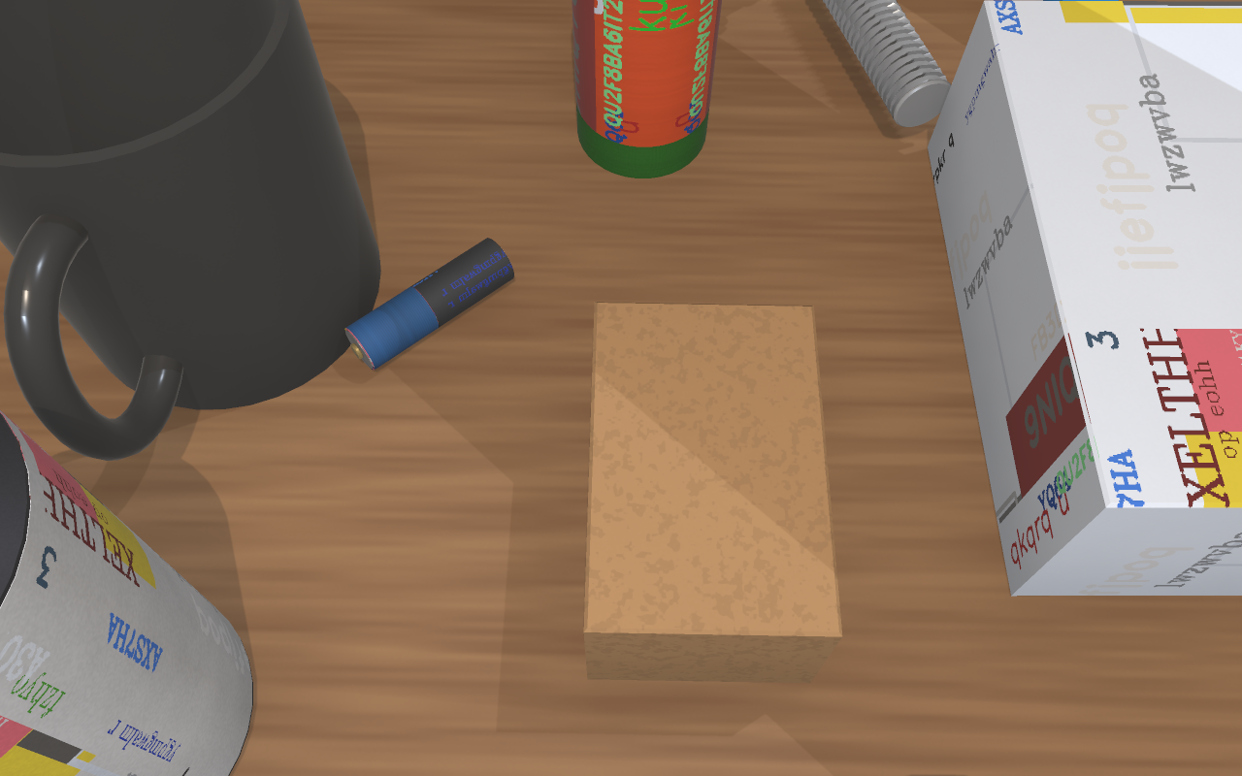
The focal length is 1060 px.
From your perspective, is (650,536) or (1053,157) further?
(1053,157)

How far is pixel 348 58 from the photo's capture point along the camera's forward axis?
0.36m

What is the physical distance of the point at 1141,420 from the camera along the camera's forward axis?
0.755 ft

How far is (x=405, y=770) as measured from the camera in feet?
0.83

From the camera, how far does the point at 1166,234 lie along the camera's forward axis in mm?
255

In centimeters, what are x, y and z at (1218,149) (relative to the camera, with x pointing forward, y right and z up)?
(26.8, 15.1, 6.0)

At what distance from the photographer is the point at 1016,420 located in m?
0.27

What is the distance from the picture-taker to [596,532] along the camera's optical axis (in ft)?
0.77

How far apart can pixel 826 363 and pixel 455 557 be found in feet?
0.39

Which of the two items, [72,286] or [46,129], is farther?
[46,129]

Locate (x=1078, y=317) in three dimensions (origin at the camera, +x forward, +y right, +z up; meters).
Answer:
(0.243, 0.105, 0.016)

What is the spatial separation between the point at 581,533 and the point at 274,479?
0.09 meters

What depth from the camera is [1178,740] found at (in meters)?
0.26

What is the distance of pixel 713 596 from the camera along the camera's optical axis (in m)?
0.23

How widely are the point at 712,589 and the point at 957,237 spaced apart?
148mm

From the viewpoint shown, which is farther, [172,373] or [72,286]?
[172,373]

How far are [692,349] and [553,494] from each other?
0.195 ft
